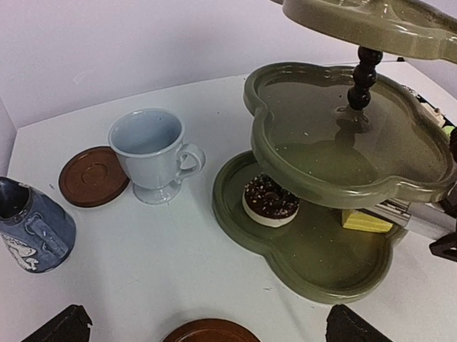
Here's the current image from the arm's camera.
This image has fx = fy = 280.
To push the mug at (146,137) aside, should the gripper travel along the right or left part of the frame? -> left
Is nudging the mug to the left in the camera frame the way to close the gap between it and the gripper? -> no
